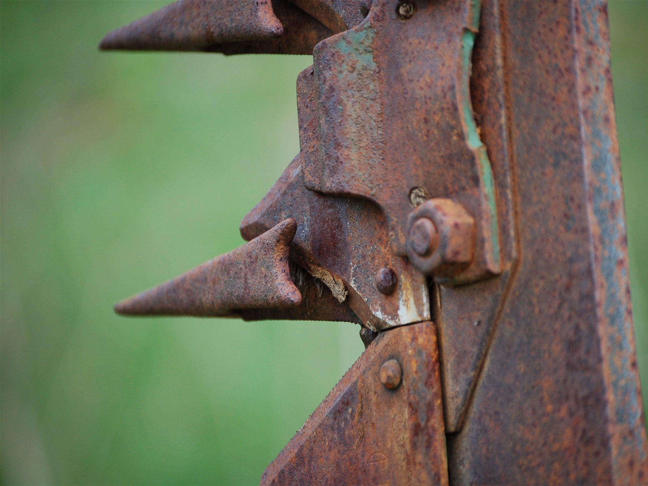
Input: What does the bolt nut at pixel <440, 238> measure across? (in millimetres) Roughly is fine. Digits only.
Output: 20
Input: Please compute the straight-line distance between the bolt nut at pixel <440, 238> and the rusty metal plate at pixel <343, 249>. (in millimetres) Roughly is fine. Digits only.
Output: 52
